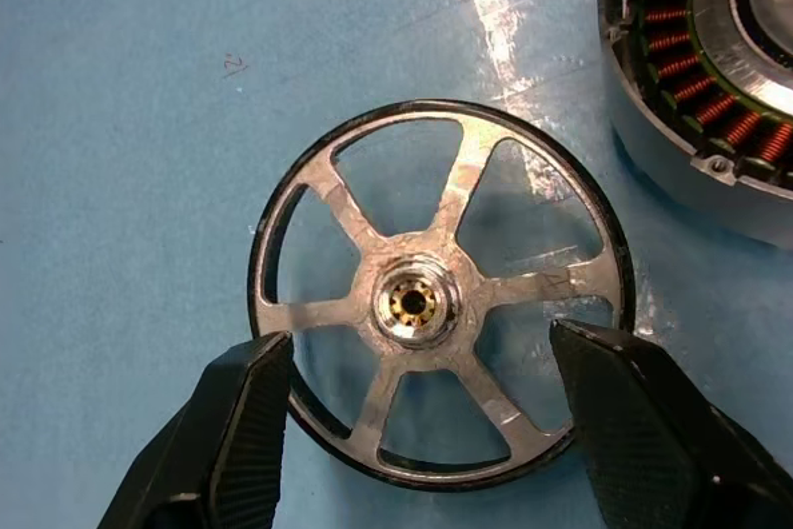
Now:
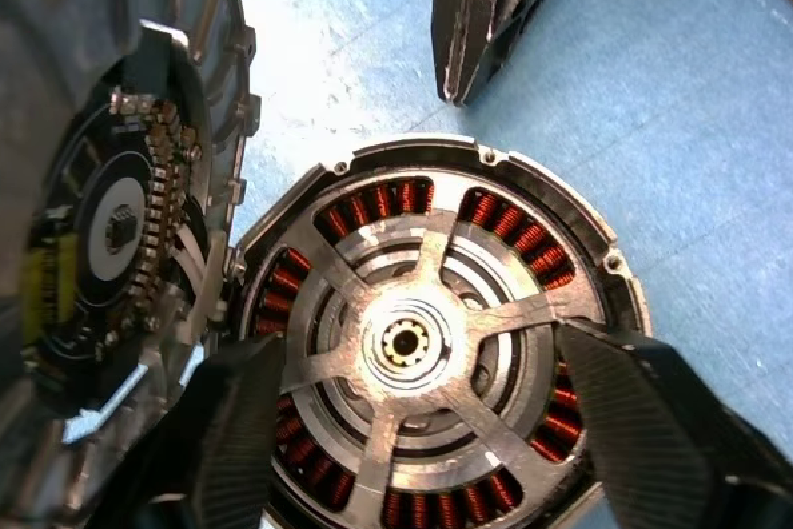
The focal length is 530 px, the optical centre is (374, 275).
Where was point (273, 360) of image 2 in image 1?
on the gripper
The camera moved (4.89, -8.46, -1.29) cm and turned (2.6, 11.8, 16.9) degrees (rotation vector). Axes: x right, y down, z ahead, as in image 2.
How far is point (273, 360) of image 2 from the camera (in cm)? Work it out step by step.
Same point in image 1: it moves with the camera, so can't triangulate
Depth by eye ≈ 9.8 cm
